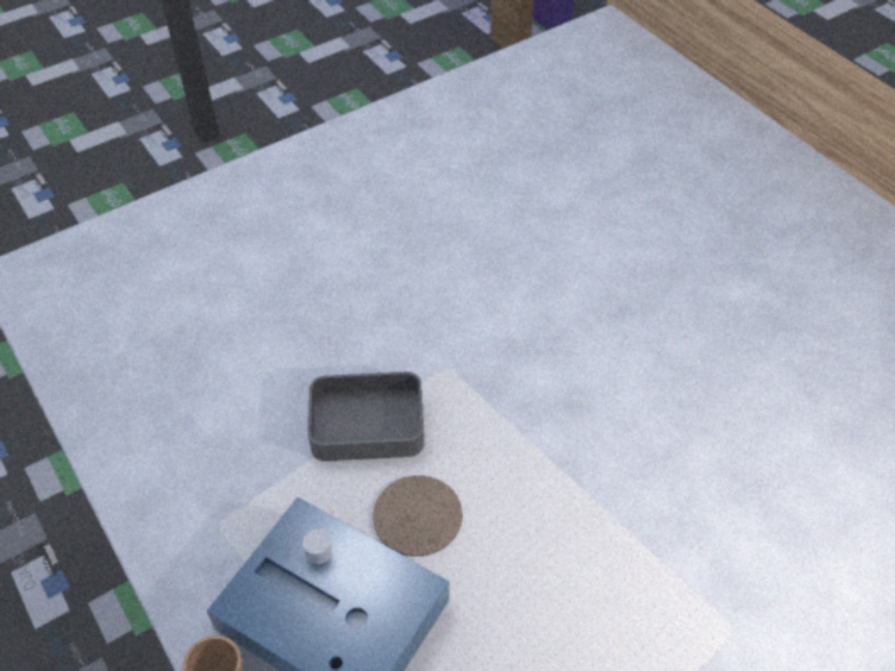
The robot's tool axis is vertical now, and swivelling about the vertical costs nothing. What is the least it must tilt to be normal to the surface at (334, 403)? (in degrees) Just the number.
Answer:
0
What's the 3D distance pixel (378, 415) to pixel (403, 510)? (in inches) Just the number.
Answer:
5.2
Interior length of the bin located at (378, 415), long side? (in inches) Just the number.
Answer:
4.9
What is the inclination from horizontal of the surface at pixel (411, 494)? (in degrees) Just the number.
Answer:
0
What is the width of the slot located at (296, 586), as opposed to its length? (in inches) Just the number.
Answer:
0.8
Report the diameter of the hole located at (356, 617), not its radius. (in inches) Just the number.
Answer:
0.9
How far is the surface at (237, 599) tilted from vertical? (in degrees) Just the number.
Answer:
90
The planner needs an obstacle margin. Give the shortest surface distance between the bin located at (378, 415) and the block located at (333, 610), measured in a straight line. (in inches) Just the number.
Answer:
2.9
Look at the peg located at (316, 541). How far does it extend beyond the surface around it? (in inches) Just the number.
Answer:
0.9
